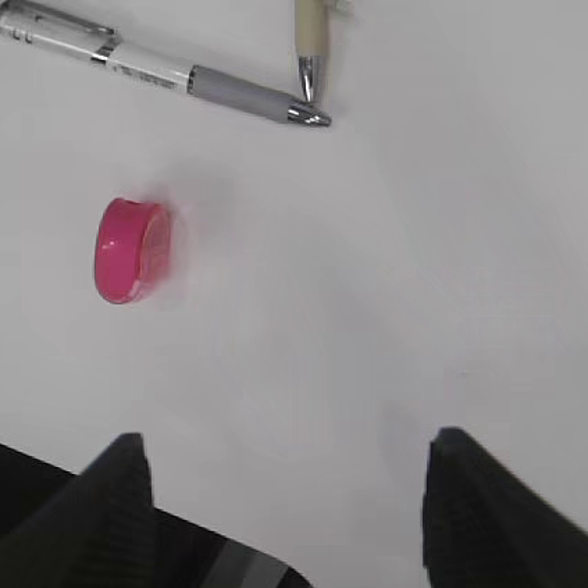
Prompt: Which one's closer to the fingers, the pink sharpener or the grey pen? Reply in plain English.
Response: The hand is nearer to either the pink sharpener or the grey pen, and that one is the pink sharpener.

